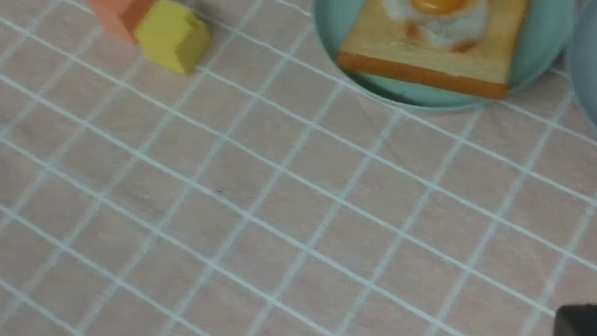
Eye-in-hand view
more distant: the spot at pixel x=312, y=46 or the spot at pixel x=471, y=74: The spot at pixel x=312, y=46
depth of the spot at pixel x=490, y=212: 439 millimeters
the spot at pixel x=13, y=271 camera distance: 463 millimeters
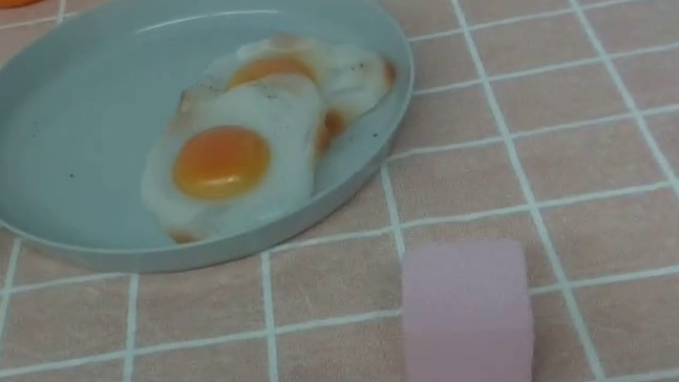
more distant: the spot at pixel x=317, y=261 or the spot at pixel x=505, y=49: The spot at pixel x=505, y=49
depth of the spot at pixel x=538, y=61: 404 millimeters
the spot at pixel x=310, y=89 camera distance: 376 millimeters
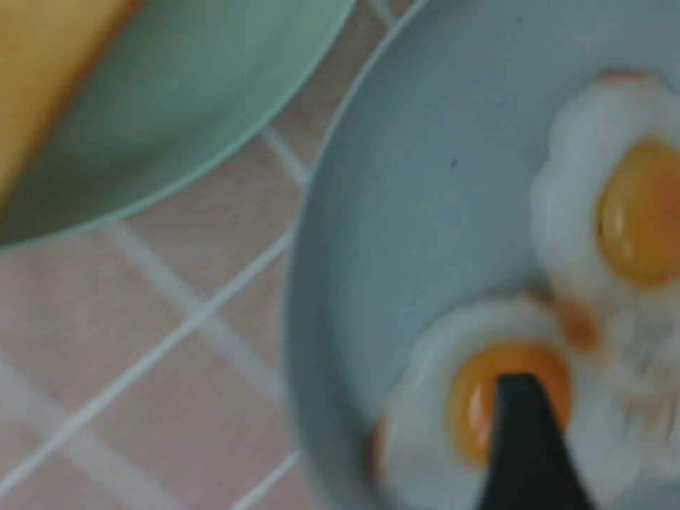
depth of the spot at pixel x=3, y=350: 144 millimeters
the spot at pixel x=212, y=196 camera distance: 152 millimeters
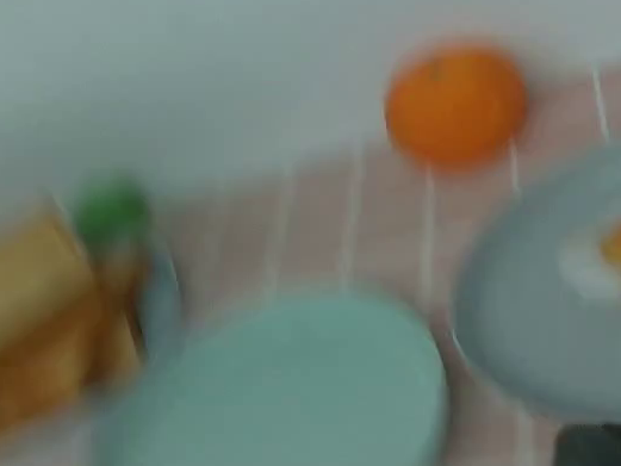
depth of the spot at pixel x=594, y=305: 489 millimeters
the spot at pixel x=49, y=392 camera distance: 602 millimeters
